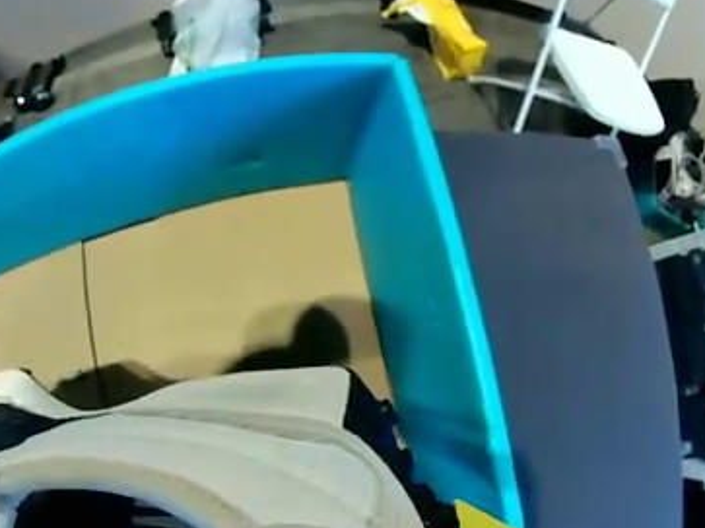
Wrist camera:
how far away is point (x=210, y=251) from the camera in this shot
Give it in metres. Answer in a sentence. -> In this image, the depth of point (x=210, y=251) is roughly 0.282 m.
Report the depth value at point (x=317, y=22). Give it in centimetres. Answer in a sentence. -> From where the picture was taken, point (x=317, y=22) is about 134.3 cm away.
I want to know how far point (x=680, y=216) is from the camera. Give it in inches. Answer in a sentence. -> The z-distance from the camera to point (x=680, y=216) is 48.5 in.
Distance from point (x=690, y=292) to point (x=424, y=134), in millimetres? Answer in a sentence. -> Point (x=424, y=134) and point (x=690, y=292) are 1288 mm apart.
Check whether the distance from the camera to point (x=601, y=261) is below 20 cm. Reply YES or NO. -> NO
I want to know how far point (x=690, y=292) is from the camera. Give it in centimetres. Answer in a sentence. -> The camera is separated from point (x=690, y=292) by 96.4 cm.
